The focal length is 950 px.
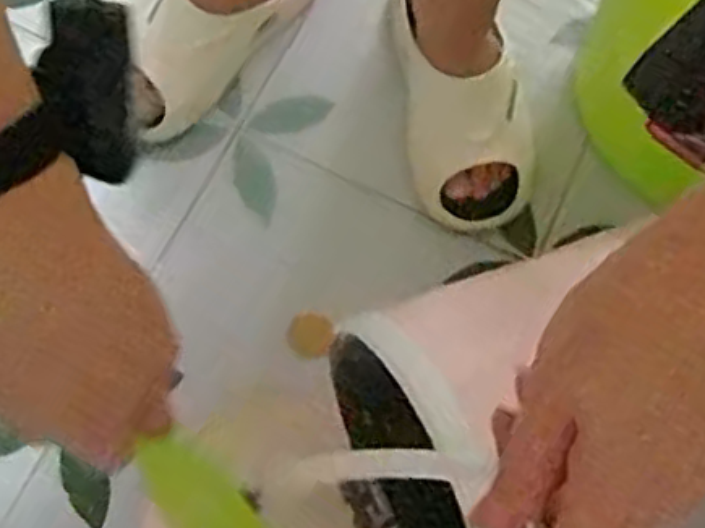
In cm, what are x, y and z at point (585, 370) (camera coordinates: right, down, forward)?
(7.8, 3.5, 33.2)

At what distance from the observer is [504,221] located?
852 mm

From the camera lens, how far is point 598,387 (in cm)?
33.1

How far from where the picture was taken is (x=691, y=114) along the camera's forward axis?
0.32 meters

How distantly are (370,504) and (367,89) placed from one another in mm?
399

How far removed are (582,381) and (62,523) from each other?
0.55 m

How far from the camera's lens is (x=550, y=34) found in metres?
0.98

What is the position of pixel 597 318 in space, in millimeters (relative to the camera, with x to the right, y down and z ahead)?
(81, 17, 331)

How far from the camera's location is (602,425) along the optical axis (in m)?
0.33

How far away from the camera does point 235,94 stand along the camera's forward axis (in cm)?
89.3

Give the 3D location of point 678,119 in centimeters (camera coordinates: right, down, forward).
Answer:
(10.5, -4.8, 31.6)

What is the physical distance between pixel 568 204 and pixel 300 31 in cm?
30.5

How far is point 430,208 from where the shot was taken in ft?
2.80

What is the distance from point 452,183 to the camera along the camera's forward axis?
2.753 ft

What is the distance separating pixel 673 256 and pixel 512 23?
2.295 feet

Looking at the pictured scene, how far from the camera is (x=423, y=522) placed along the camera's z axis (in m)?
0.73
